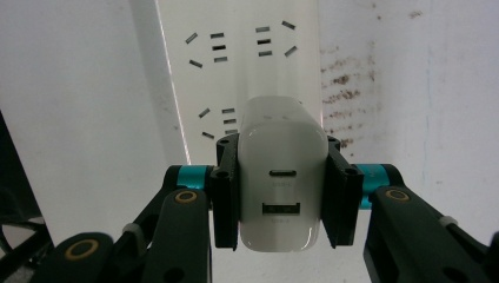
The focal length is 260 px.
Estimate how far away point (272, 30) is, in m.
0.141
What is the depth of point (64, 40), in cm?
16.7
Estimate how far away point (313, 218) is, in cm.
9.3
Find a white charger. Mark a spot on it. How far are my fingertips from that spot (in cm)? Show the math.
Where the fingertips would meet: pixel (269, 156), depth ~ 11.2 cm
White charger: pixel (283, 138), depth ~ 8.3 cm
Forward = object depth - fingertip depth = 8.3 - 11.2 = -2.9 cm
Right of the fingertips ~ 0.2 cm
Down from the fingertips ~ -0.7 cm
Distance = sqrt(forward**2 + right**2 + down**2) = sqrt((-2.9)**2 + 0.2**2 + (-0.7)**2) = 3.0 cm
